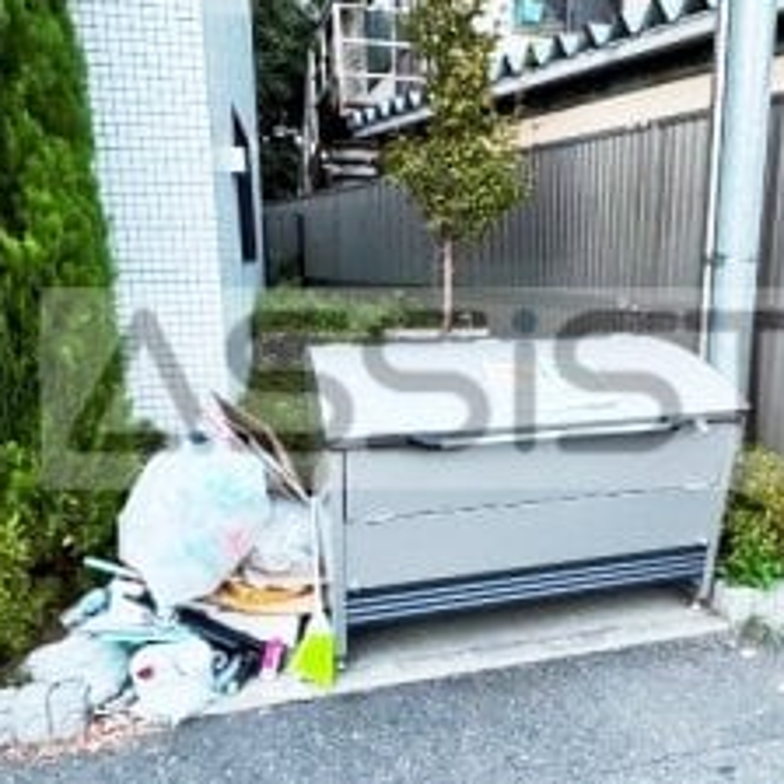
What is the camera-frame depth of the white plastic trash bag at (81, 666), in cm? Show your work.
Edge pixels: (32, 652), (121, 690)
True size parallel to the image plane ≈ 34.7 cm
Apparent size = √((121 - 32)² + (690 - 652)²) = 97 px
Focal length ≈ 810 px
Distance = focal length · true size / apparent size = 810 · 34.7 / 97 = 289.8 cm
